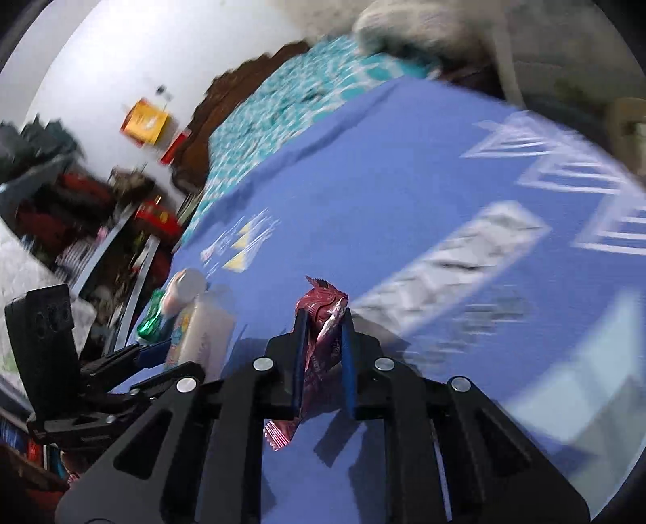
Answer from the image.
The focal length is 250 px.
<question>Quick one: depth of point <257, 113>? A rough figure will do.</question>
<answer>about 153 cm</answer>
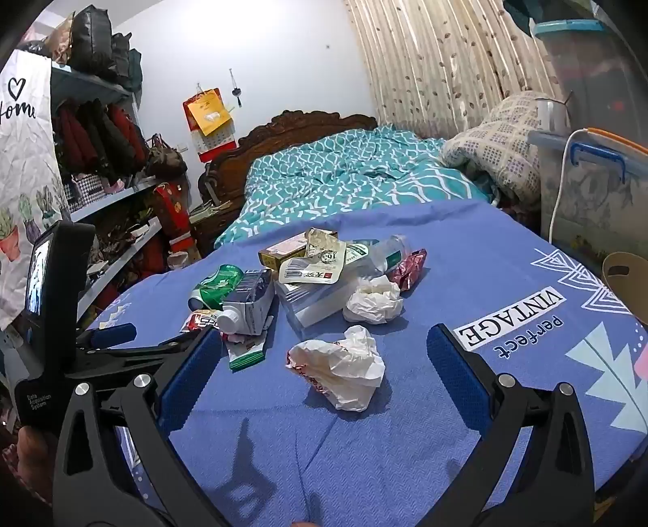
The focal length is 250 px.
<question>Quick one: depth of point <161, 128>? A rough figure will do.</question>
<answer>about 174 cm</answer>
